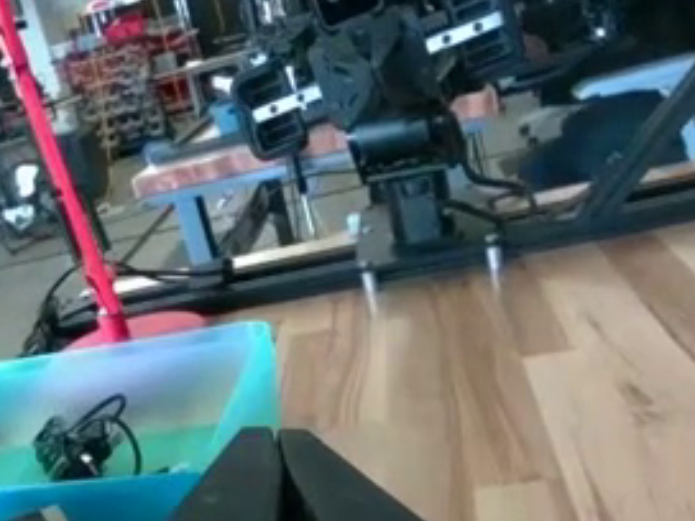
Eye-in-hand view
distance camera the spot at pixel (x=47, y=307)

about 0.798 m

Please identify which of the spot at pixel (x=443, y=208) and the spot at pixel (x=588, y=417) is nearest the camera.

the spot at pixel (x=588, y=417)

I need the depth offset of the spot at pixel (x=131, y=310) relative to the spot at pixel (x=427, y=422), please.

about 0.292 m

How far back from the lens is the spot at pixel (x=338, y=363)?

about 0.624 m

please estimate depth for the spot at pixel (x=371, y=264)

about 0.768 m

